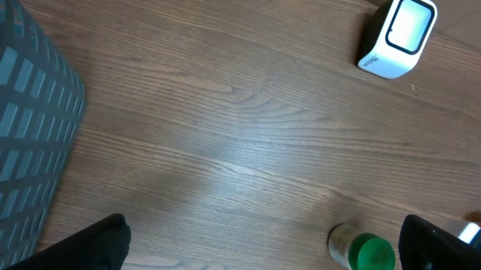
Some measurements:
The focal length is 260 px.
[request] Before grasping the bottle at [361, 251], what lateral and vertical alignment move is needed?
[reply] Right by 6.1 in; down by 9.3 in.
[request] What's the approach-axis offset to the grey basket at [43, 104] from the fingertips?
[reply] 6.1 in.
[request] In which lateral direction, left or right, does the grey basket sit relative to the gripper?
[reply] Left.
